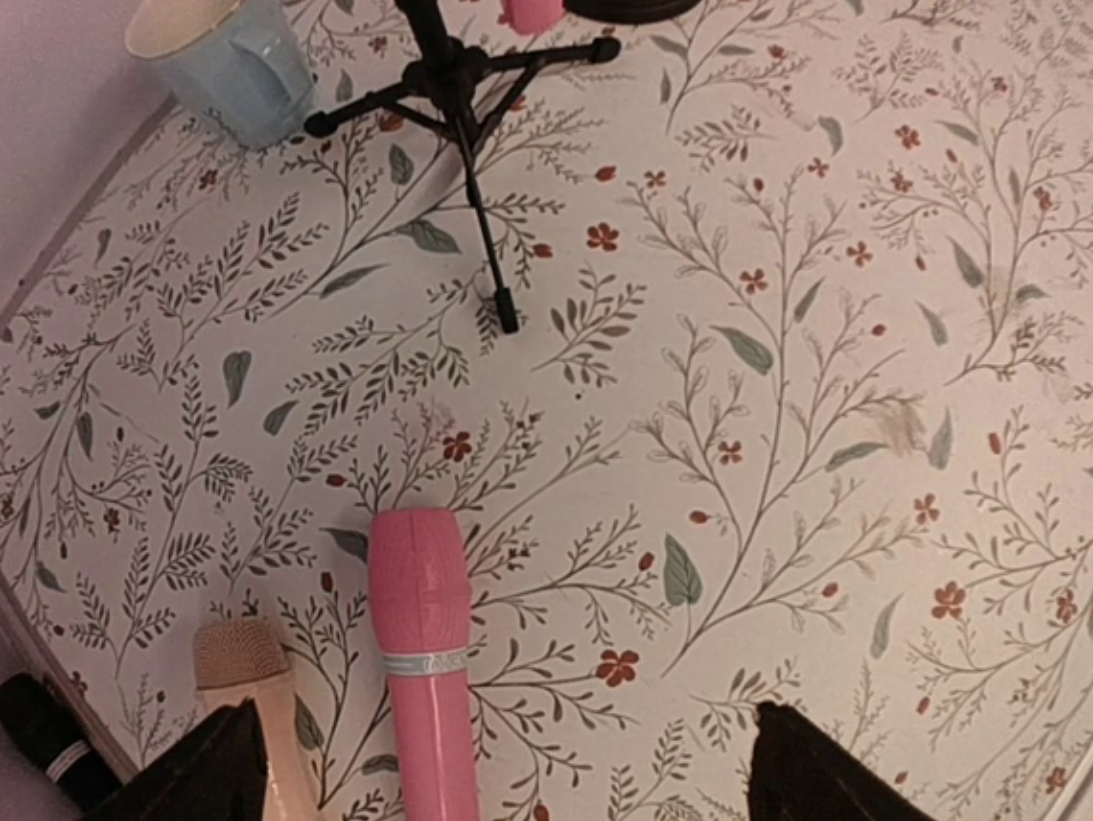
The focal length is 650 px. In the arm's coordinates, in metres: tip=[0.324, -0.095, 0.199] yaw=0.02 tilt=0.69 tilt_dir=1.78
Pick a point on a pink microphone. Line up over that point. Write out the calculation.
Pink microphone: at (420, 580)
Spot straight below the gripper: (573, 630)
Error right in the image ≈ -0.059 m
Error up in the image ≈ 0.024 m
Image right, in the arm's axes = (cos(yaw), sin(yaw)) = (cos(0.02), sin(0.02)) = (1.000, 0.020)
Image up, in the arm's axes = (-sin(yaw), cos(yaw)) = (-0.020, 1.000)
Move = error right × image right + error up × image up = -0.059 × (1.000, 0.020) + 0.024 × (-0.020, 1.000) = (-0.059, 0.023) m
New position = tip + move = (0.324, -0.095) + (-0.059, 0.023) = (0.265, -0.072) m
Distance to move = √((-0.059)² + 0.023²) = 0.063 m
Already lined up (within 0.02 m)? 0.063 ≥ 0.02, so no
